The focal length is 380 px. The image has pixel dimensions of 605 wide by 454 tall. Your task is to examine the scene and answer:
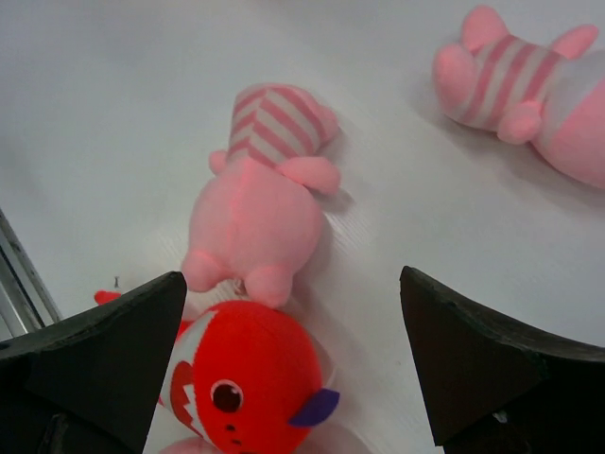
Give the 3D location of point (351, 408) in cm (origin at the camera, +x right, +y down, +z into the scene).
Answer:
(4.0, 15.3, 31.8)

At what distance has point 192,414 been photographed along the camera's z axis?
0.836ft

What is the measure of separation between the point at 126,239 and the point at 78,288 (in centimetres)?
7.4

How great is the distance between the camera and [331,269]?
1.133 ft

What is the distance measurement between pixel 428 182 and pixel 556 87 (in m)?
0.117

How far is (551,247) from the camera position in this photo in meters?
0.309

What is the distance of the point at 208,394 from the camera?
0.814ft

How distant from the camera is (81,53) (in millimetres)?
463

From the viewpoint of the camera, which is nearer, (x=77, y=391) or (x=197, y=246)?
(x=77, y=391)

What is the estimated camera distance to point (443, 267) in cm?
32.4

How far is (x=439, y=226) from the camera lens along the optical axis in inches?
13.07

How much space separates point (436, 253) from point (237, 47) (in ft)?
1.006

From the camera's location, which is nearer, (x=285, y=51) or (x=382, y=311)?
(x=382, y=311)

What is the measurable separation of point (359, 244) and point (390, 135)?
0.359ft

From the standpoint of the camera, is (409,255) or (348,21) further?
(348,21)

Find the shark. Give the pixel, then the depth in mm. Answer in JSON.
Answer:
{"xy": [246, 377], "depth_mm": 246}

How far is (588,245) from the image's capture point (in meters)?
0.303

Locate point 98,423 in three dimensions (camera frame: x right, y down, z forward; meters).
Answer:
(-0.048, 0.045, 0.087)
